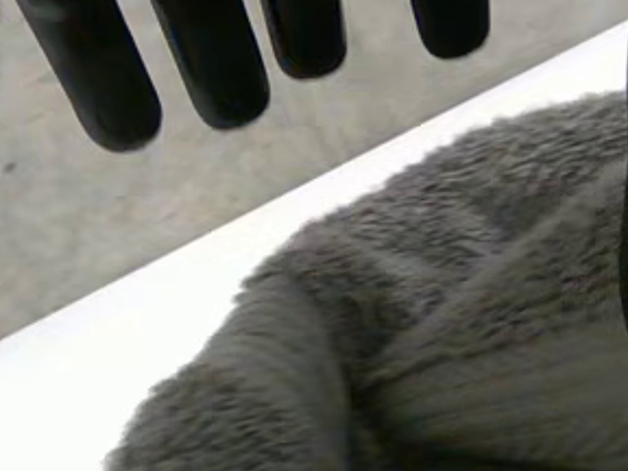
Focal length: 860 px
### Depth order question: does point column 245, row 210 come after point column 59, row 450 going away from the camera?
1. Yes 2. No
1. Yes

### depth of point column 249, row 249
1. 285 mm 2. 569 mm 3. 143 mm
2. 569 mm

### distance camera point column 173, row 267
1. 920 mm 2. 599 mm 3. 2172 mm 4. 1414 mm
2. 599 mm

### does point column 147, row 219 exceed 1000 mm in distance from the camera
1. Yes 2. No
2. No

